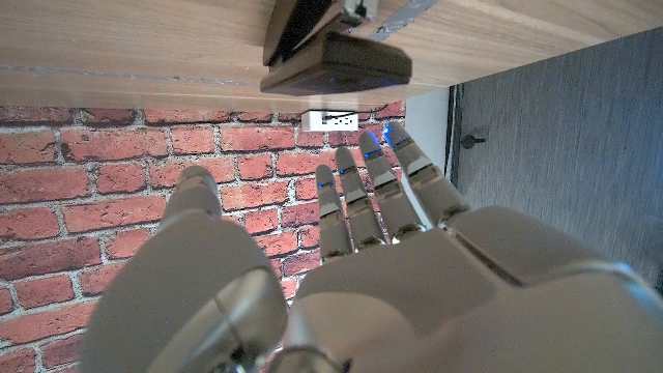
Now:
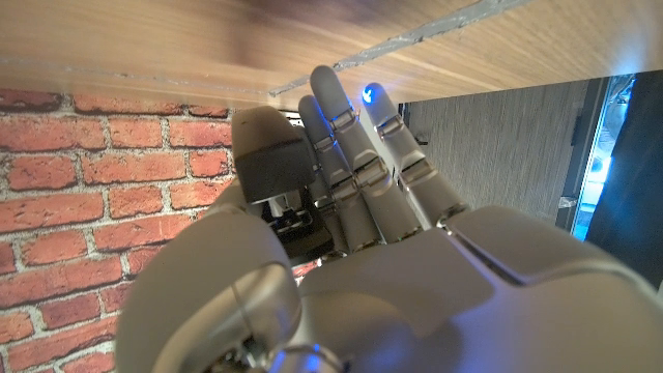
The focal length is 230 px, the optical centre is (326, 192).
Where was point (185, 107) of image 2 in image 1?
[234, 114]
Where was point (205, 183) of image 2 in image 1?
[252, 186]
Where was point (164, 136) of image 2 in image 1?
[216, 142]
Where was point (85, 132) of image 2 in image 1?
[152, 141]
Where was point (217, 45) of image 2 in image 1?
[251, 21]
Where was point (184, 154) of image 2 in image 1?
[234, 159]
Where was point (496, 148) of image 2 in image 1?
[578, 140]
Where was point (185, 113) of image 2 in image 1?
[234, 120]
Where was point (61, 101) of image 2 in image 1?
[135, 115]
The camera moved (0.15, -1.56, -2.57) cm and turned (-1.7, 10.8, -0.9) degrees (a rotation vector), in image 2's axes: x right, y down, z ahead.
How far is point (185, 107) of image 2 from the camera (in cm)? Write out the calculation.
Same point in image 1: (234, 114)
Lens distortion: small, but non-square pixels can throw off triangulation
Depth ≈ 53.7 cm
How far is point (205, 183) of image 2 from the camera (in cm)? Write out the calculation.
Same point in image 1: (252, 186)
Lens distortion: small
Corrected for the turn = (252, 186) rotated by (1.7, -10.8, 0.9) degrees = (200, 177)
Parallax in y = 177 − 183 = -6 px, too small to triangulate
Depth ≈ 58.5 cm
